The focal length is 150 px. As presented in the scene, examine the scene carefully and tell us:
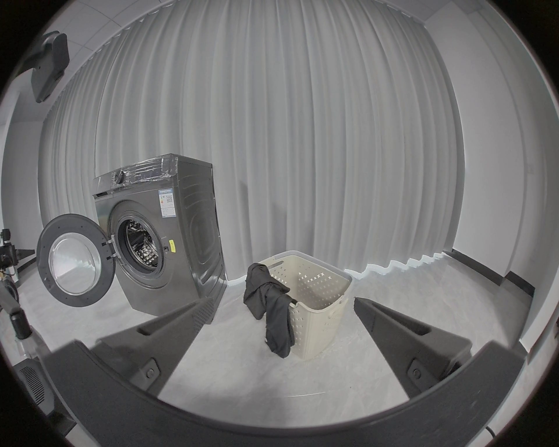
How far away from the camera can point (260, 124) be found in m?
0.806

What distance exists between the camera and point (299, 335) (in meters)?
0.473

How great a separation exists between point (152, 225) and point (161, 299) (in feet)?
1.374

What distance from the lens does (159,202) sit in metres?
0.488

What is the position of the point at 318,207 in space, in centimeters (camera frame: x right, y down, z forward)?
(23.7, -9.8, 91.3)

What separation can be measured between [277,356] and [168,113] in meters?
1.583

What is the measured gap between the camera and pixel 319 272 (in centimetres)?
66.6

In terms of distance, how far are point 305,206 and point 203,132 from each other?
837 mm

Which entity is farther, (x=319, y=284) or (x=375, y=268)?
(x=375, y=268)

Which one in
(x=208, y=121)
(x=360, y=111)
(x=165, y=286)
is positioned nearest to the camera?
(x=165, y=286)

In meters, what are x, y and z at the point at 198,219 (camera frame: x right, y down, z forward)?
(-0.389, -0.018, 0.670)

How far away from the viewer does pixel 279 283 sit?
23.50 inches

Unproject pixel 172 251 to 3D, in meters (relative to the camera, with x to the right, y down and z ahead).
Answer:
(-0.450, 0.119, 0.545)

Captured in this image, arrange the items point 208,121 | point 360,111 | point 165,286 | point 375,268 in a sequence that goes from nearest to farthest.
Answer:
point 165,286
point 360,111
point 208,121
point 375,268

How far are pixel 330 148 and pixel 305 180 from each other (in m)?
0.249

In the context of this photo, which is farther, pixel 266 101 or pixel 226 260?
pixel 226 260

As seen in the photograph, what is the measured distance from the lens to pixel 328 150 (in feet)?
2.744

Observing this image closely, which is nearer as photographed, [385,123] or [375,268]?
[385,123]

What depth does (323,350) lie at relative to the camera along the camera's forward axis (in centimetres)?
53.7

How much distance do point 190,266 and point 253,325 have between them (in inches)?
17.69

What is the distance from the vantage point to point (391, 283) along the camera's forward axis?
3.056ft

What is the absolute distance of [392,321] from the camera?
0.060 m
